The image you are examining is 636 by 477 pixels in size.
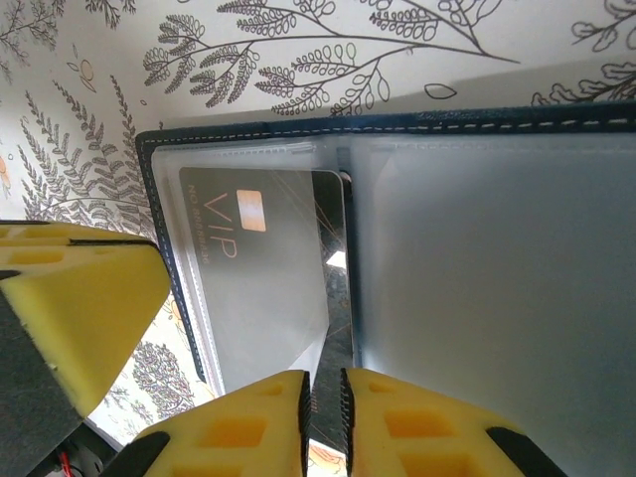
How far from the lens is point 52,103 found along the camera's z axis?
0.544 feet

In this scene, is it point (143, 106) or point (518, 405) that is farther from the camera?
point (143, 106)

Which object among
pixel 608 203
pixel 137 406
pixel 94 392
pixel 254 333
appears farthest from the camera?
pixel 137 406

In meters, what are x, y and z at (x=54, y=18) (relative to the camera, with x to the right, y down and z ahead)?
(-0.100, -0.083, 0.144)

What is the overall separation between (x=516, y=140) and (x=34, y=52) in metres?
0.189

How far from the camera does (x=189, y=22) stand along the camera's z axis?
10.9 centimetres

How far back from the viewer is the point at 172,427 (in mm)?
65

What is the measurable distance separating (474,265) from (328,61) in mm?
56

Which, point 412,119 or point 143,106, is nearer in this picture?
point 412,119

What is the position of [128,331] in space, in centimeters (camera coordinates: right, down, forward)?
(-4.7, 2.3, 9.5)

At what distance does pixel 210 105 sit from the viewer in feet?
0.378

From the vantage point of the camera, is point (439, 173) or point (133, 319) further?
point (133, 319)

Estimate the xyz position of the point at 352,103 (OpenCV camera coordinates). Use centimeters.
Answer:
(0.7, -3.1, 9.0)

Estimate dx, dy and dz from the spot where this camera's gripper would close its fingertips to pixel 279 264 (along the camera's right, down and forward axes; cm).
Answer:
(-1.2, -2.9, 0.9)

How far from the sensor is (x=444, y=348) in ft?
0.290

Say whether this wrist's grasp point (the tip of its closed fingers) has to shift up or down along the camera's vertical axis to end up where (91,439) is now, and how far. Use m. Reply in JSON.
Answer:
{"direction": "down", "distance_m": 0.117}

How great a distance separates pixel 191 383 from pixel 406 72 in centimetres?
16.3

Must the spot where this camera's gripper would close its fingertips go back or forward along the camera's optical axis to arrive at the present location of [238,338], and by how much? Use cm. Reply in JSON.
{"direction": "forward", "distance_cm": 3.1}

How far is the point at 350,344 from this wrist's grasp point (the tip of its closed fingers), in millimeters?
12

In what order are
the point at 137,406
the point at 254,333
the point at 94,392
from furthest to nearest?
the point at 137,406, the point at 254,333, the point at 94,392

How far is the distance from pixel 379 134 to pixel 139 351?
0.180 meters

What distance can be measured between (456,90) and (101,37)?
0.123m

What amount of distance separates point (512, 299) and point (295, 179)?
5.3 centimetres

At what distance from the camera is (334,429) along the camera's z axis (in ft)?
0.372

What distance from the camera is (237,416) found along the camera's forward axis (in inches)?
2.79

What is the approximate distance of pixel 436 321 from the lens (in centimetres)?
8.7

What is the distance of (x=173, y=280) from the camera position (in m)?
0.143
